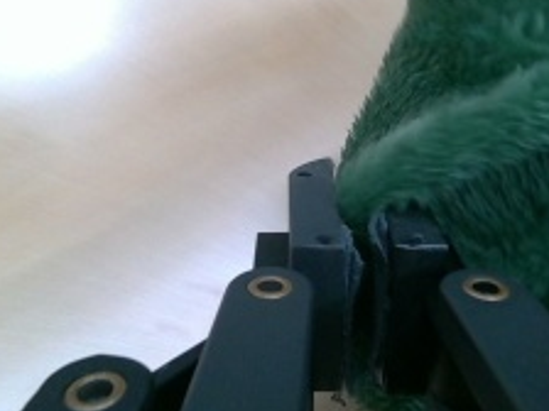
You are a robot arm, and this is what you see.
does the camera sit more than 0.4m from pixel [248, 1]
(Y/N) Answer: N
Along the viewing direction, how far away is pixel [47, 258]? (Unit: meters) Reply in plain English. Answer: Pixel [47, 258] sits about 0.128m away.
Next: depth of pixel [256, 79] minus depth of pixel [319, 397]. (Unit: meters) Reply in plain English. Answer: 0.057m behind.
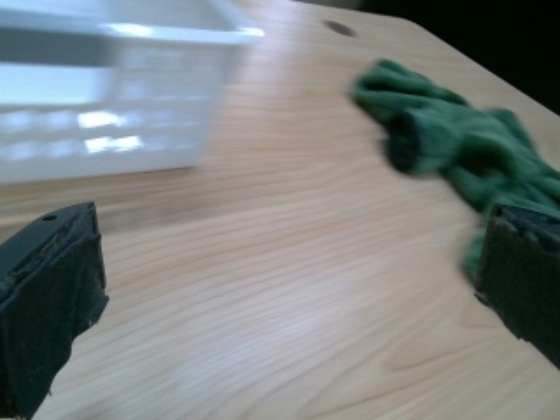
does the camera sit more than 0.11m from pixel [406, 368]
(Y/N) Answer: Y
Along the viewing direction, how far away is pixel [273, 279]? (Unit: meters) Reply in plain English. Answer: Pixel [273, 279] sits about 0.180m away.
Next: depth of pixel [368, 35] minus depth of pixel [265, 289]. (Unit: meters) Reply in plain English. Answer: 0.397m behind.
